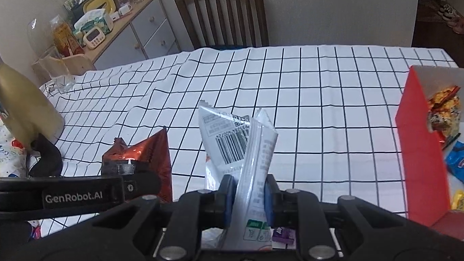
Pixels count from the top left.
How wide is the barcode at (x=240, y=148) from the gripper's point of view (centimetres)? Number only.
1.5
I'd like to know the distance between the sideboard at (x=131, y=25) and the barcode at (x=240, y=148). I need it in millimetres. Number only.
897
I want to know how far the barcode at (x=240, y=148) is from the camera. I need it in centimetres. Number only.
12.9
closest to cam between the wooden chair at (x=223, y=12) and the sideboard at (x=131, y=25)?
sideboard
